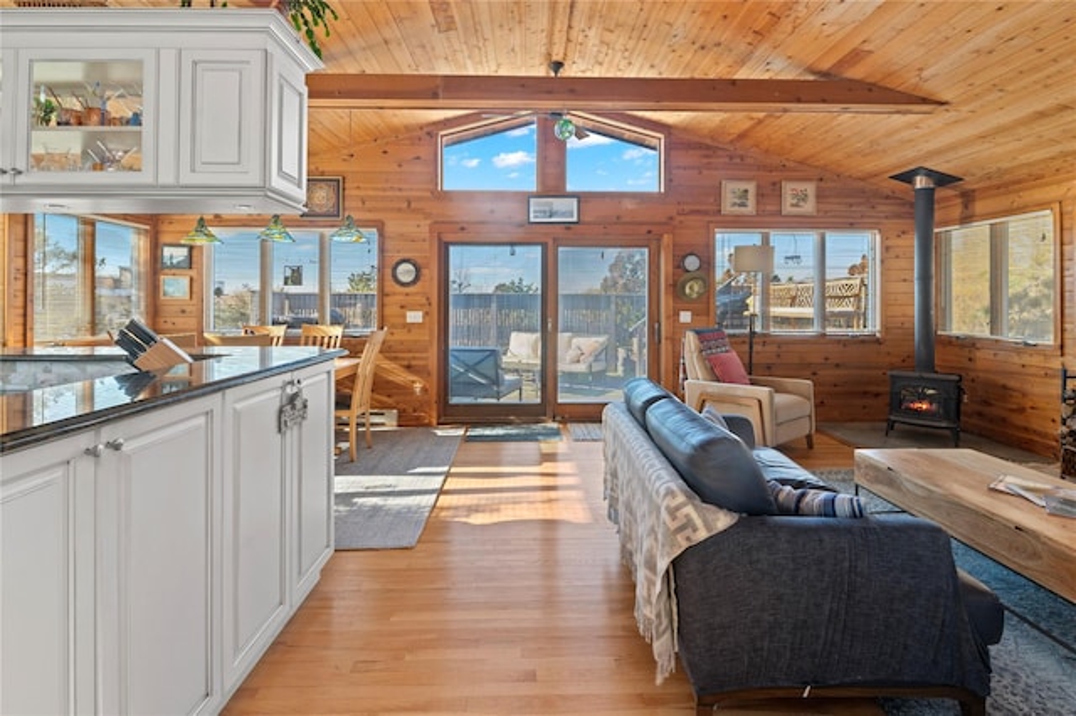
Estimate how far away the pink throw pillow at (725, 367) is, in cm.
526.6
